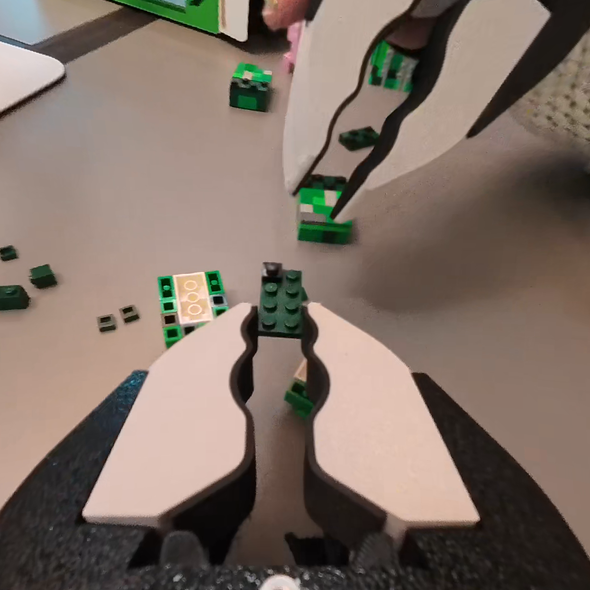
**Question:** In this image, which is closer: the spot at (53, 314) or the spot at (299, 580)? Tell me briefly.
**Answer:** the spot at (299, 580)

**Question:** How far is the spot at (192, 222) from me, looking through this camera? Tell me briefly.
**Answer:** Roughly 24.8 cm.

**Question:** Any idea how far the spot at (53, 314) is from the spot at (79, 7)? Tell me briefly.
**Answer:** 42.4 cm

**Question:** Out of the spot at (79, 7) and the spot at (518, 236), which is closer in? Answer in a sentence.
**Answer:** The spot at (518, 236) is nearer.

**Question:** What's the range from the camera to the spot at (69, 414)? Answer in a sentence.
**Answer:** It's about 15.7 cm away.

**Question:** How far is the spot at (192, 222) away from the spot at (518, 236)? Tell me briefly.
**Answer:** Straight line: 22.7 cm.

**Question:** What's the 3D distance the spot at (299, 580) to the spot at (114, 112)? Tell me briefly.
**Answer:** Straight line: 35.9 cm.

